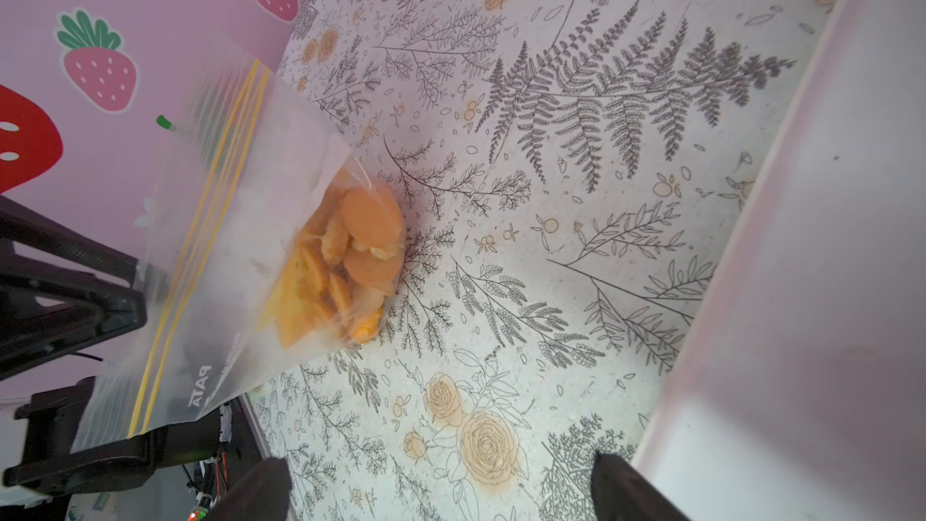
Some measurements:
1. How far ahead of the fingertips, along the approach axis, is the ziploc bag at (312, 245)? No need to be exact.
about 14 centimeters
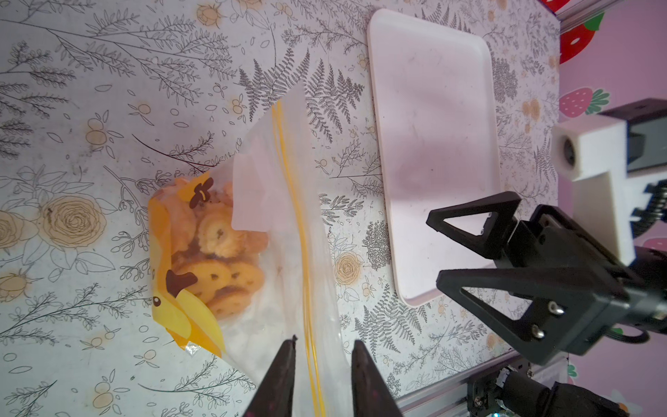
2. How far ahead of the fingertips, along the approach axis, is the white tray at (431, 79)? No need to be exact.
about 35 centimeters
